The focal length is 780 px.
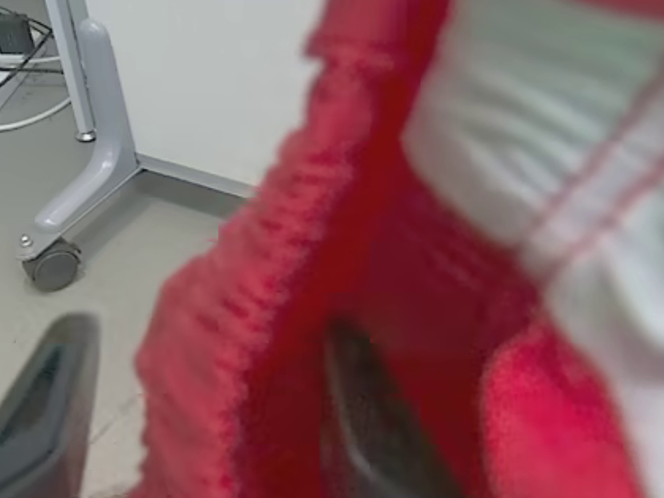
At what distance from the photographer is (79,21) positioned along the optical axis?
0.81 m

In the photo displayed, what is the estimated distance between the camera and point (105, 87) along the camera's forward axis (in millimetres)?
842

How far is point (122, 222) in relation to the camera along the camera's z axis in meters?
0.93

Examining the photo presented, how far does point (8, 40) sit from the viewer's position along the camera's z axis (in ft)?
4.03
